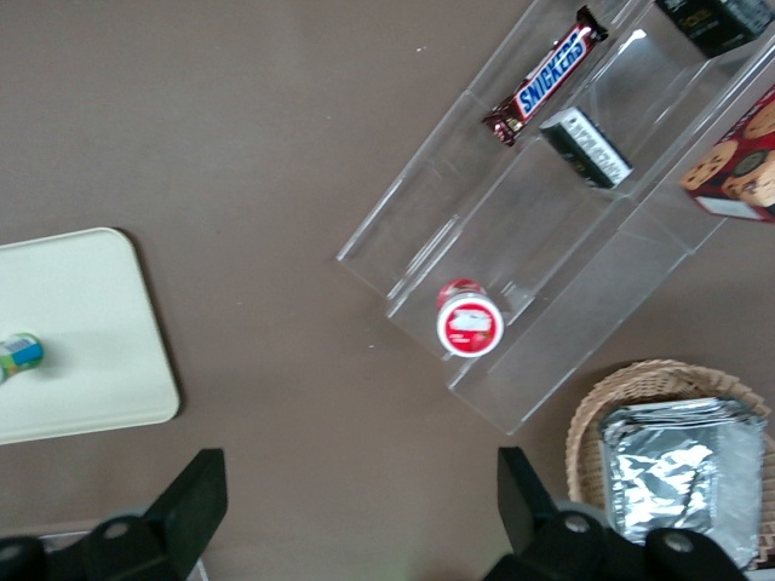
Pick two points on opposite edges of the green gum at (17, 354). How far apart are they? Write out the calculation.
Actual size ≈ 4.7 cm
Edges: (9, 337), (24, 369)
Size in pixels = √((24 - 9)² + (369 - 337)²) = 35 px
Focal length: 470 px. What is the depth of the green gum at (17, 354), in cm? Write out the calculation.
Distance = focal length × actual size / size in pixels = 470 × 4.7 / 35 = 63.1 cm
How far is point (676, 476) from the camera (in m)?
0.533
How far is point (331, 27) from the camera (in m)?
0.509
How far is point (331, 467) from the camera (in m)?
0.636
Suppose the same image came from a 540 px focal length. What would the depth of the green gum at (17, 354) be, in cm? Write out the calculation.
Distance = focal length × actual size / size in pixels = 540 × 4.7 / 35 = 72.5 cm
